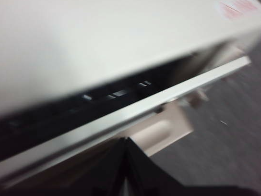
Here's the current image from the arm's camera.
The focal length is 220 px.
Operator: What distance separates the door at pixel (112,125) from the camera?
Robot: Roughly 120 millimetres from the viewpoint.
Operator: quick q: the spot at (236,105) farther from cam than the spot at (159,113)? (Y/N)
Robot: Y.
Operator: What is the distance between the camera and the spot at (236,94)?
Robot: I'd estimate 435 millimetres.
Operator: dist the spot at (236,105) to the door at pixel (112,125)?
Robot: Approximately 366 millimetres.
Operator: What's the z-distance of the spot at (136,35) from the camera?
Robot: About 162 millimetres from the camera.
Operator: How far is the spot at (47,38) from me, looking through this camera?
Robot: The depth is 143 millimetres.
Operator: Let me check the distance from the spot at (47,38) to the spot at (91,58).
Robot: ~32 millimetres
